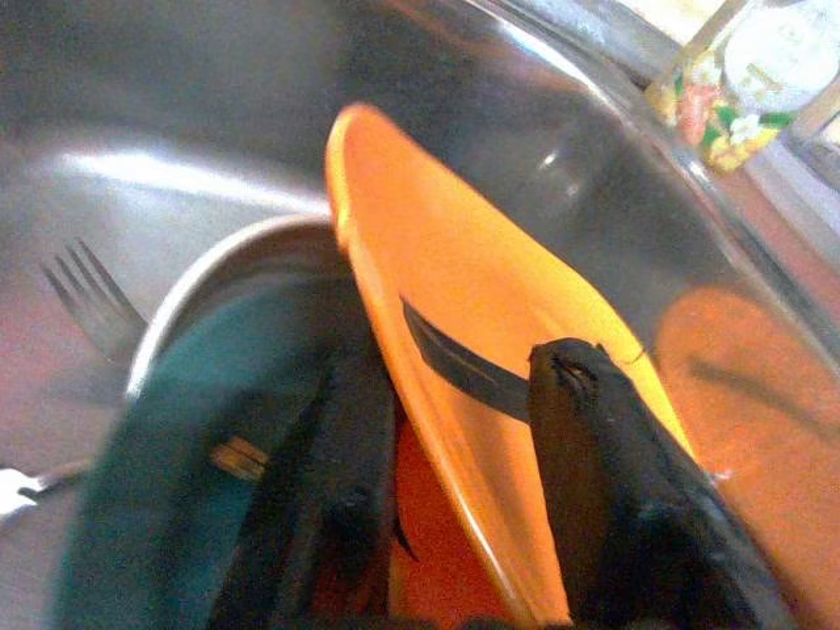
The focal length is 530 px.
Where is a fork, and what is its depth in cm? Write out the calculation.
Position in the image: (92, 295)
Edge pixels: (76, 321), (119, 288)
Apparent size = sqrt((119 - 76)^2 + (321 - 288)^2) = 54 px
True size ≈ 2.3 cm
Distance from the camera = focal length * true size / apparent size = 530 * 2.3 / 54 = 22.6 cm
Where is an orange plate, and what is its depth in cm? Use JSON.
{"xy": [482, 255], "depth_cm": 18.6}
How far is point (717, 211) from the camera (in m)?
0.27
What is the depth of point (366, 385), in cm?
7.4
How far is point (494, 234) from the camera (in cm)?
20.0
